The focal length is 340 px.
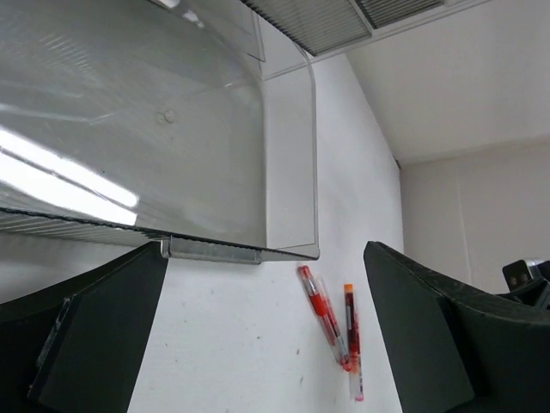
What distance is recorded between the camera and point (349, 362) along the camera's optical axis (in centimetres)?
41.3

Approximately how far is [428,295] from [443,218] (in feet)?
2.970

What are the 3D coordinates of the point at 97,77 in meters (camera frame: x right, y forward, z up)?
(-0.092, 0.170, 0.068)

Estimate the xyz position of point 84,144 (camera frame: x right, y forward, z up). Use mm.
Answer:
(-92, 160, 32)

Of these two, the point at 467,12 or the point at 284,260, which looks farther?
the point at 467,12

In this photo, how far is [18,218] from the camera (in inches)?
4.97

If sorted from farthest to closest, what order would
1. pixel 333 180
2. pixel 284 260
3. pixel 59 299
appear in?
pixel 333 180, pixel 284 260, pixel 59 299

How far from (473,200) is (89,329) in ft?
3.180

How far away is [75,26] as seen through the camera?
162 millimetres

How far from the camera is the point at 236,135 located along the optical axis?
0.890 feet

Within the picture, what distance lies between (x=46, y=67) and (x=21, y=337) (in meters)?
0.132

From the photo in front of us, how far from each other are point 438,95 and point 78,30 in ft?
2.294

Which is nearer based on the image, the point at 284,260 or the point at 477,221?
the point at 284,260

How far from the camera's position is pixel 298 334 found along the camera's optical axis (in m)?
0.321

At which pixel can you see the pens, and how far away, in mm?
[323, 311], 359 mm

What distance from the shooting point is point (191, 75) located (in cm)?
23.2

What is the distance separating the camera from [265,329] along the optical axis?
27.5 cm

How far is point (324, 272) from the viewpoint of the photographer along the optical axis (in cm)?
39.3
